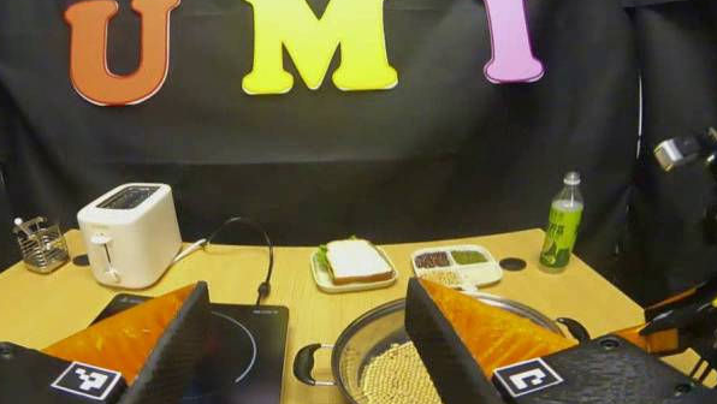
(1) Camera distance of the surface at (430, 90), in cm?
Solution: 83.9 centimeters
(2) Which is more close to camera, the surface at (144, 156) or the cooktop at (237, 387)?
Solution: the cooktop at (237, 387)
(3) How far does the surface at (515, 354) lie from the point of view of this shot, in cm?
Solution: 9.9 centimeters
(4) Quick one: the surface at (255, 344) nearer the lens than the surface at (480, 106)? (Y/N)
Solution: Y
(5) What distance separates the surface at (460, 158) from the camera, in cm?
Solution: 89.9 centimeters
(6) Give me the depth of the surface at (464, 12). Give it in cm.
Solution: 78.6 centimeters
